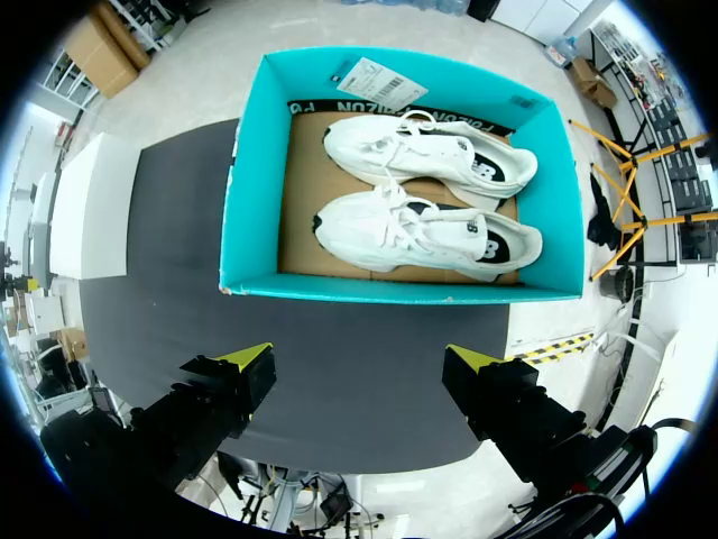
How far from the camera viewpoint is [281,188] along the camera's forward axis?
1.061 ft

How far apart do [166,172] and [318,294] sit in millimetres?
449

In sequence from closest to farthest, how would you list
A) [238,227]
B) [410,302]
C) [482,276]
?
[410,302] → [238,227] → [482,276]

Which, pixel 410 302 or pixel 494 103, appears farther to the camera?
pixel 494 103

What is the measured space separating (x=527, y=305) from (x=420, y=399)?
0.260 m

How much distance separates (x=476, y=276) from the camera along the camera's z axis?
0.323 meters

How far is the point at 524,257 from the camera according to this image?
240 millimetres

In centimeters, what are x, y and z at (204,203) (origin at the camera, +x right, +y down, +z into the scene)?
(-27.2, -10.6, 34.5)

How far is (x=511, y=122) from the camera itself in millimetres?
285

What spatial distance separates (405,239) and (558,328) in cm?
42.1

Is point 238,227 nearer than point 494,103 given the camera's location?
Yes

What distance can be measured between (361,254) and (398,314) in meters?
0.124

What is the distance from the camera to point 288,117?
1.039 feet

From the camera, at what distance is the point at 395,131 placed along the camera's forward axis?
244 millimetres

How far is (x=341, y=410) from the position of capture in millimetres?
349

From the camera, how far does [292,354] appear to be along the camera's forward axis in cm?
34.7

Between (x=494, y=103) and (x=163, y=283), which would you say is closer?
(x=494, y=103)

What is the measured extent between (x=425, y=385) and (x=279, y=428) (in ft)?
0.916

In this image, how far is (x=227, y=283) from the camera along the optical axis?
7.63 inches

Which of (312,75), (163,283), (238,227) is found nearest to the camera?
(238,227)

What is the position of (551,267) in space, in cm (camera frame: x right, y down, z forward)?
(27.0, 0.5, 25.4)

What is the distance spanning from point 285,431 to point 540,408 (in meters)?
0.448

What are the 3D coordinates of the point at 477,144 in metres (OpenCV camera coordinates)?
(0.170, -0.173, 0.281)
